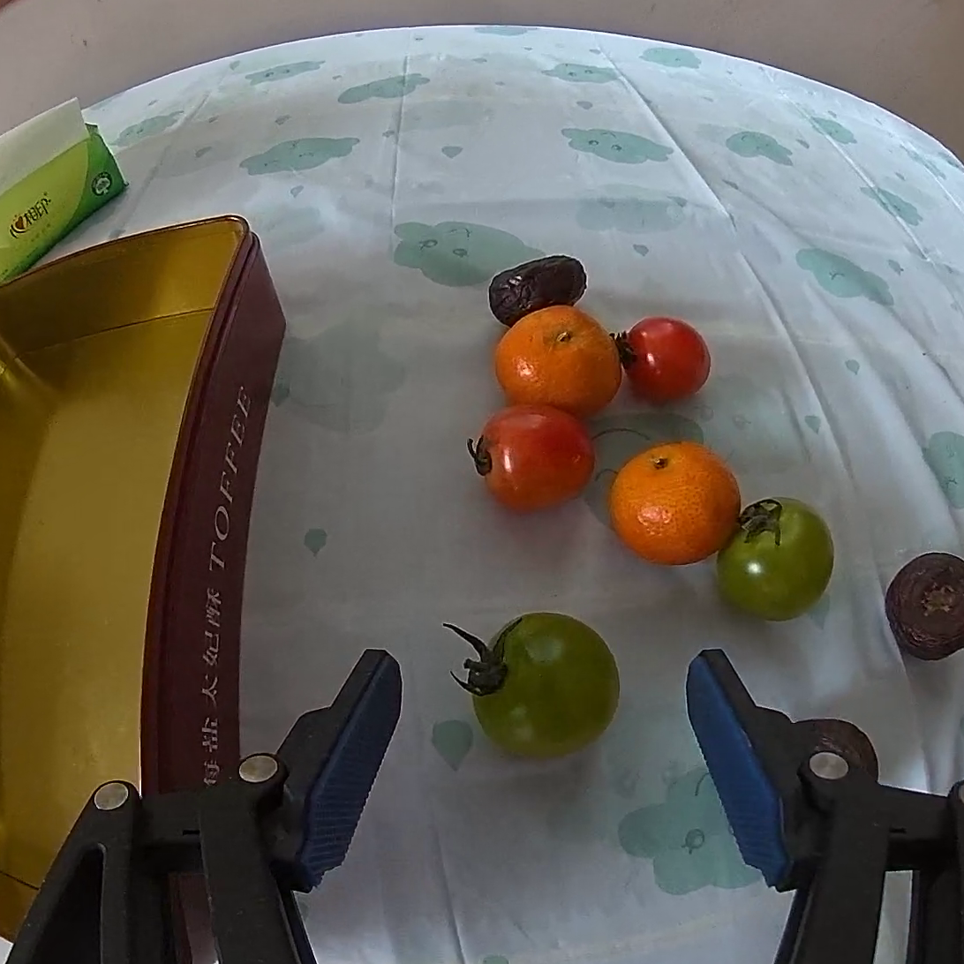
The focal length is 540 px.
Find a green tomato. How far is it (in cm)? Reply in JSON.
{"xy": [542, 685], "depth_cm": 12.1}
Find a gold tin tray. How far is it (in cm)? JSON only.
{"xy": [106, 530], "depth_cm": 14.8}
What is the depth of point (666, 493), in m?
0.146
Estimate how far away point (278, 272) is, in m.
0.200
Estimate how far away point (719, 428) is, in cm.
19.3
